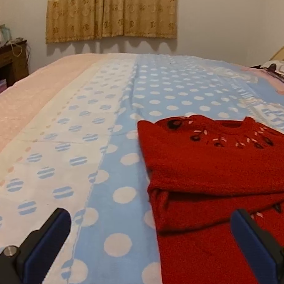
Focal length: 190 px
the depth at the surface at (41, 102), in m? 0.519 m
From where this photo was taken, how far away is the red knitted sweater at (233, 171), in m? 0.270 m
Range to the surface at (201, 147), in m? 0.336 m
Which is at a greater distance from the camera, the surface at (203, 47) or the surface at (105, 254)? The surface at (203, 47)
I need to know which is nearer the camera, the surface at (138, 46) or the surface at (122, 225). The surface at (122, 225)
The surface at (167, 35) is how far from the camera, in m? 1.914 m
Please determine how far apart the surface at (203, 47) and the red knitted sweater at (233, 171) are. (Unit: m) 2.193 m
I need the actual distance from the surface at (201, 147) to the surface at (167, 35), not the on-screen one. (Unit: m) 1.996 m
